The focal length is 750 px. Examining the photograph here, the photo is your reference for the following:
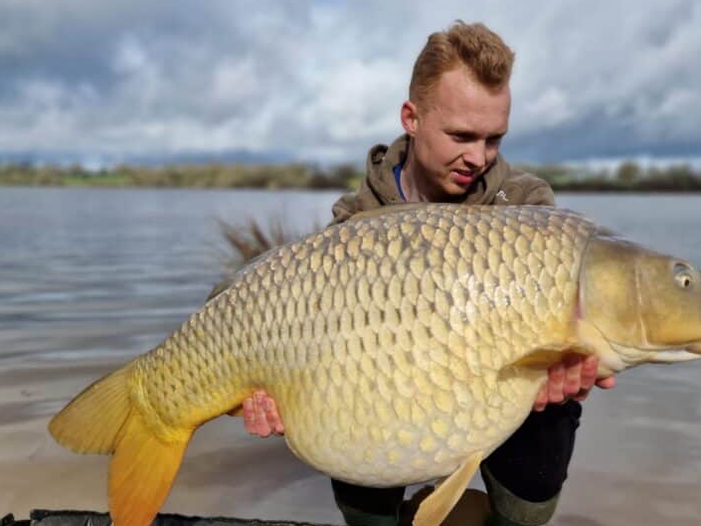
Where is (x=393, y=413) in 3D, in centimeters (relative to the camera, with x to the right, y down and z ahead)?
(7, 24, 118)

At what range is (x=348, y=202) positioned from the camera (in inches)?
78.7

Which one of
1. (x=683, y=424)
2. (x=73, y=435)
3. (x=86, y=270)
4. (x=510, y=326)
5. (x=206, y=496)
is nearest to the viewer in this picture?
(x=510, y=326)

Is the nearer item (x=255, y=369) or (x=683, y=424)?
(x=255, y=369)

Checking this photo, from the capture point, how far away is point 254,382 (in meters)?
1.34

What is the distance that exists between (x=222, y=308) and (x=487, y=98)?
2.55ft

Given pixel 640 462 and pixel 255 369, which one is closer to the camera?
pixel 255 369

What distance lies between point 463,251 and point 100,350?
3338 millimetres

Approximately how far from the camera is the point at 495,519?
178 cm

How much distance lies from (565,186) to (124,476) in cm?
3401

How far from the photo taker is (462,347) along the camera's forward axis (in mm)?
1152

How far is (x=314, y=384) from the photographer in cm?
125

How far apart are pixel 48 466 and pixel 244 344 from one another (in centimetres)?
145

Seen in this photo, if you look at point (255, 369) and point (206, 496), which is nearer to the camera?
point (255, 369)

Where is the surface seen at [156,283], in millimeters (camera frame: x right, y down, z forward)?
(-1766, 192, 6952)

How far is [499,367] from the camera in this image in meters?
1.15

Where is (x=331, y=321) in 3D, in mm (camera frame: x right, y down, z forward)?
(-30, 96, 1227)

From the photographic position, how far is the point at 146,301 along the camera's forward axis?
5903 millimetres

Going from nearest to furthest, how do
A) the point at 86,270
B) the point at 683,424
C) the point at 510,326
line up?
the point at 510,326, the point at 683,424, the point at 86,270

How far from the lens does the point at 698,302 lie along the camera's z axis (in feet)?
3.71

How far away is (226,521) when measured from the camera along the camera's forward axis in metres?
1.56

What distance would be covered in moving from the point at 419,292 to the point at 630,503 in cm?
132

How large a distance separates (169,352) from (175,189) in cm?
4637
